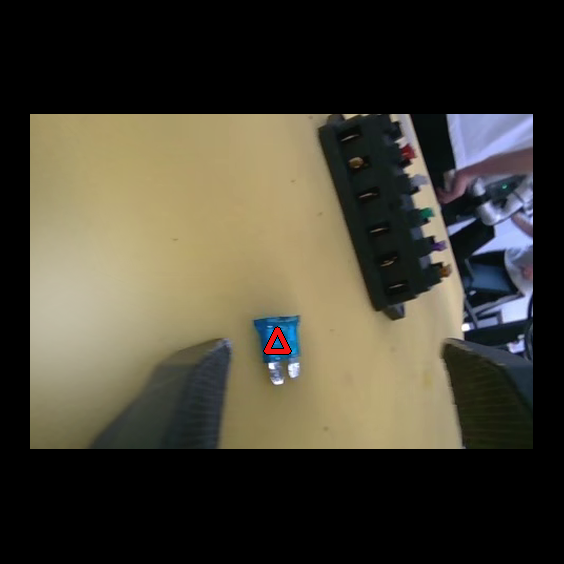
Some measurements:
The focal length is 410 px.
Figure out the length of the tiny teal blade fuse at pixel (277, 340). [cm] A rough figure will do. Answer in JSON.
{"result_cm": 2}
